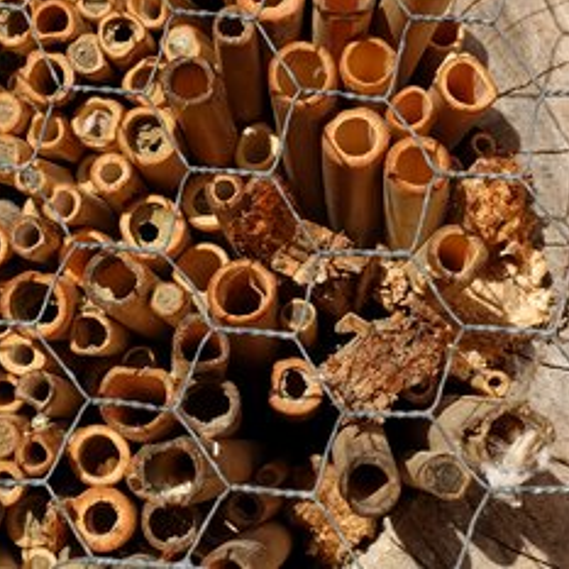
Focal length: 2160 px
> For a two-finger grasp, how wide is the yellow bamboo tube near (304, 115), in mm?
9 millimetres.
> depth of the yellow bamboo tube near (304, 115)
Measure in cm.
33 centimetres.
